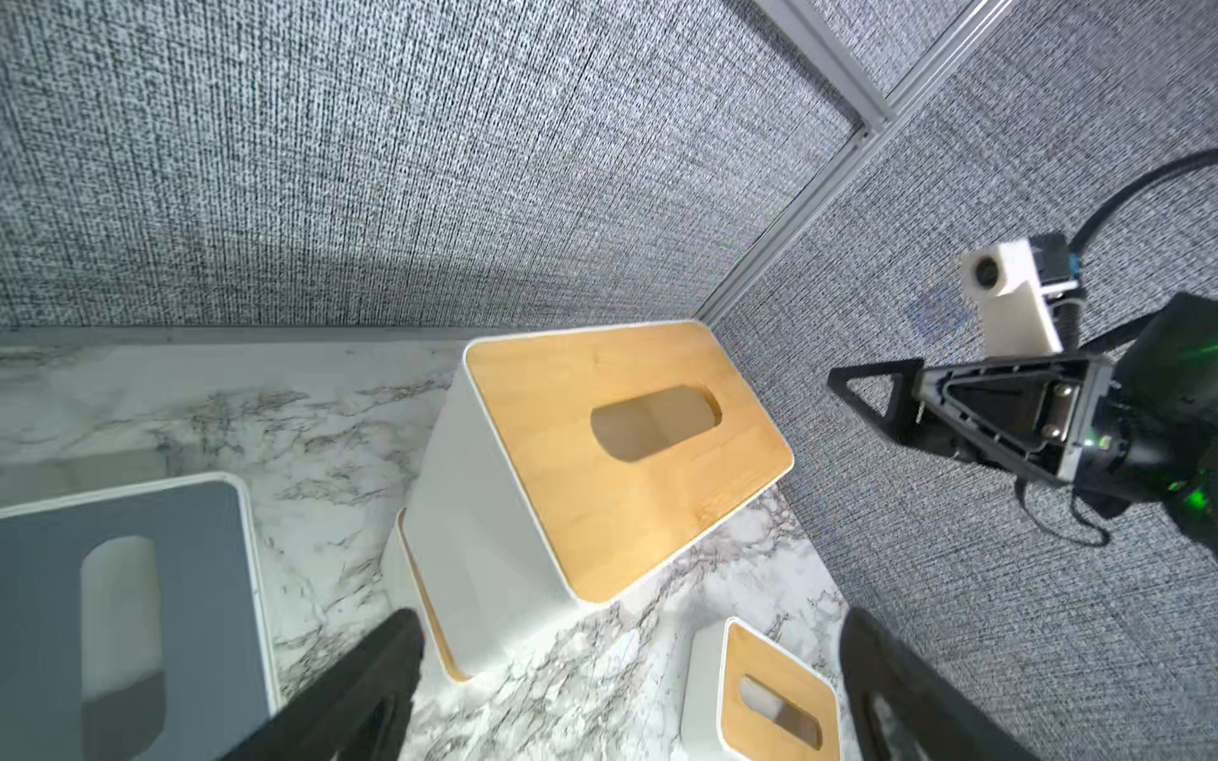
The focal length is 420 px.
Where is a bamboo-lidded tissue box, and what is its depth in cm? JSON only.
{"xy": [606, 437], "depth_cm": 21.3}
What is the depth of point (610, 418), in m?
0.219
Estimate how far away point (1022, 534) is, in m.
0.596
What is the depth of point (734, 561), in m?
0.616
